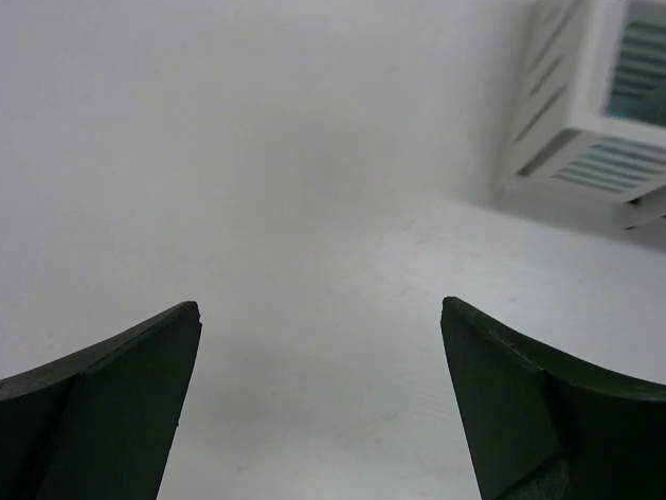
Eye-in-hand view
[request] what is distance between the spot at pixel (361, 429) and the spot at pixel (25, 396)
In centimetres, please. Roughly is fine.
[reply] roughly 29 centimeters
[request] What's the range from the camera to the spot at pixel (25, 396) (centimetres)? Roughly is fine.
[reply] roughly 7 centimeters
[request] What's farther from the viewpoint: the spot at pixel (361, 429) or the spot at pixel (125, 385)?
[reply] the spot at pixel (361, 429)
